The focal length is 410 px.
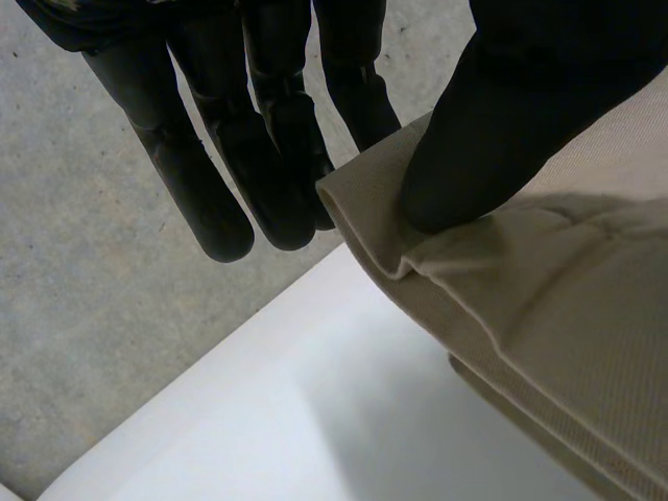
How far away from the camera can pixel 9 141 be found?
42.6cm

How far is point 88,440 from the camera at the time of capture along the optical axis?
48.7 centimetres

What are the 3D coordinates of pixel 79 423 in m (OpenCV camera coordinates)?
(-0.303, 0.201, 0.482)

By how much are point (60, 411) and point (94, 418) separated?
38 mm

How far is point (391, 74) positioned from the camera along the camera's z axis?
52.4 cm

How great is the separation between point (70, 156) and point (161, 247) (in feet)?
0.445

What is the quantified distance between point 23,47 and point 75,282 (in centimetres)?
25.0

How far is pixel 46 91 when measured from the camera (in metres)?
0.429

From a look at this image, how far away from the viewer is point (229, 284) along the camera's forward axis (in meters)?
0.507

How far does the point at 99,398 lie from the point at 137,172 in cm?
27.1

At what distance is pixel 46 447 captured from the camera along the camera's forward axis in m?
0.476

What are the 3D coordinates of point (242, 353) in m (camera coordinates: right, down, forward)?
(-0.100, 0.108, 0.444)

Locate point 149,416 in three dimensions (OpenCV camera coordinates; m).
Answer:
(-0.208, 0.183, 0.456)

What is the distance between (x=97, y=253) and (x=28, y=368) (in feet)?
0.501

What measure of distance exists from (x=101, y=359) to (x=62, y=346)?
4.5 centimetres

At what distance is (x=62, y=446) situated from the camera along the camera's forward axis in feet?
1.576

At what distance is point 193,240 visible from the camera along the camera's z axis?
0.489 meters

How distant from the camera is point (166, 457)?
0.365 meters
